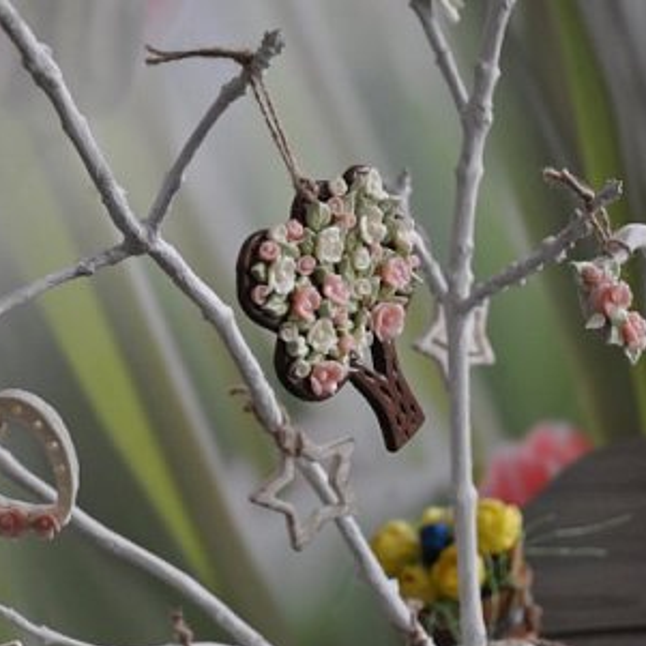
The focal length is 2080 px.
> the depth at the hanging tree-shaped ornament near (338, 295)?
Somewhere near 601 millimeters.
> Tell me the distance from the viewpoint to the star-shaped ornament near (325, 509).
618 millimeters.
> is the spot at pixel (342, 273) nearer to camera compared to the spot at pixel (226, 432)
Yes.
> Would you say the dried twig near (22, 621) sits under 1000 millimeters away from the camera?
Yes.
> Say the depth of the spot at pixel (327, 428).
Somewhere near 846 millimeters.
